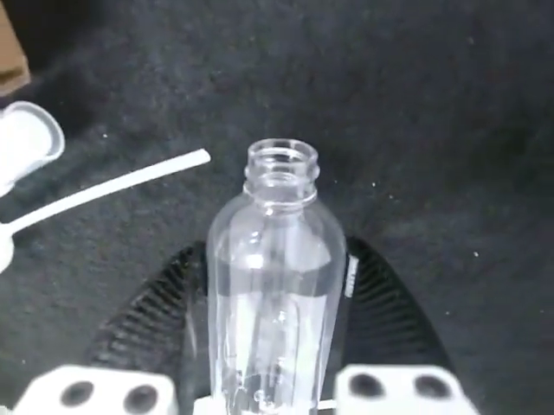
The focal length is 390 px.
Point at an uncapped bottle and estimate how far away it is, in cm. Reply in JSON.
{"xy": [274, 207], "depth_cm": 11.4}
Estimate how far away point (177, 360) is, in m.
0.087
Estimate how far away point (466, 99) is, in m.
0.114
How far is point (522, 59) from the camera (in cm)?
10.7
